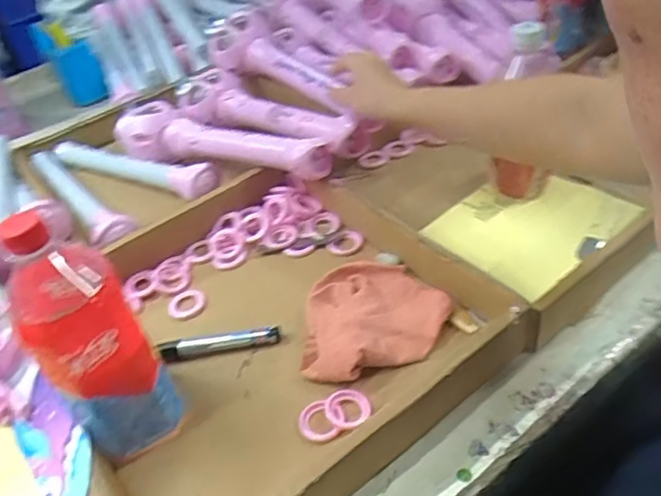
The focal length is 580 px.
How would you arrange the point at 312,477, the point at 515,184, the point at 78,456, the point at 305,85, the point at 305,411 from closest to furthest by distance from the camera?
1. the point at 312,477
2. the point at 78,456
3. the point at 305,411
4. the point at 515,184
5. the point at 305,85

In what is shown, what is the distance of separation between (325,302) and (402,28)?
1.485 feet

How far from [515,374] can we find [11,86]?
1076 millimetres

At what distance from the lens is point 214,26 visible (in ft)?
3.011

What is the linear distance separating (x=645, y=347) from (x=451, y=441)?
0.197m

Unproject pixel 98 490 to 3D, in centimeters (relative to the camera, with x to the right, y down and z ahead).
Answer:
(-16.7, 17.4, 41.4)

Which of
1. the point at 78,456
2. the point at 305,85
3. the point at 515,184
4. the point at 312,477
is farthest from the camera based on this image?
the point at 305,85

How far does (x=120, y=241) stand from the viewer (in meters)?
0.646

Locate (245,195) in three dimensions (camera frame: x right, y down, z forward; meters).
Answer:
(-0.103, -0.064, 0.699)

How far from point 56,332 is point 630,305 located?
48.3 cm

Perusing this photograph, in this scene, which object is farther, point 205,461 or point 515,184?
point 515,184

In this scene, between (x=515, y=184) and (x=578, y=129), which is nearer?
(x=578, y=129)

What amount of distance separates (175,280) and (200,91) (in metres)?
0.345

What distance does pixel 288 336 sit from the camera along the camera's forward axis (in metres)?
0.556

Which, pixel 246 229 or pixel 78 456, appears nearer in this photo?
pixel 78 456

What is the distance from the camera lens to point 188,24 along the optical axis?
3.518 ft

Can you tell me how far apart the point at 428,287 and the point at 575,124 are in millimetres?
197

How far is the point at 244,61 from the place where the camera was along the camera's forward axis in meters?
0.886

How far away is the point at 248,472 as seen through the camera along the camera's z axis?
1.488 feet

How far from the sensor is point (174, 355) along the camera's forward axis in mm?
557

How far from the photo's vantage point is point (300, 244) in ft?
2.148

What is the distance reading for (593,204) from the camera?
24.78 inches

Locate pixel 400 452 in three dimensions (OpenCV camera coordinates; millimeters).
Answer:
(55, 161, 454)
